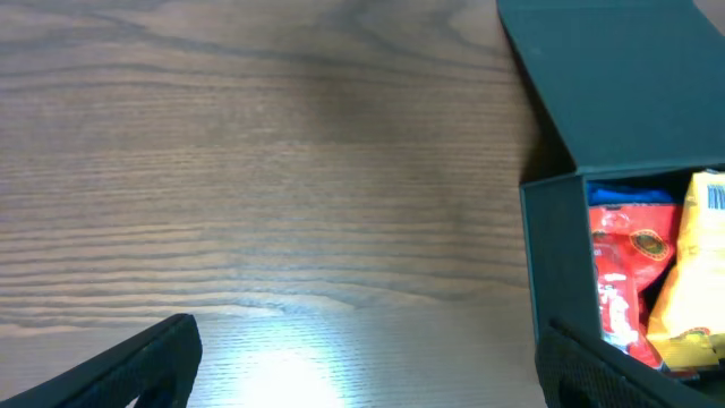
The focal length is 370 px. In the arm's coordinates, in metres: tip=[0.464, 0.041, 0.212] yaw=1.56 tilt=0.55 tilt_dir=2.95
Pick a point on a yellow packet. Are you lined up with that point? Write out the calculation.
Yellow packet: pixel (685, 329)
Spot straight below the gripper: (336, 266)
Offset right in the image ≈ 0.275 m
Offset up in the image ≈ -0.046 m
Image right, in the arm's axes = (cos(yaw), sin(yaw)) = (cos(1.56), sin(1.56)) = (0.011, 1.000)
Image up, in the arm's axes = (-sin(yaw), cos(yaw)) = (-1.000, 0.011)
Move = offset right × image right + offset up × image up = 0.275 × (0.011, 1.000) + (-0.046) × (-1.000, 0.011) = (0.049, 0.274) m
Target = tip + move = (0.464, 0.041) + (0.049, 0.274) = (0.513, 0.315) m
Distance to move = √(0.049² + 0.274²) = 0.278 m
Lined up (within 0.02 m)? 0.278 ≥ 0.02, so no
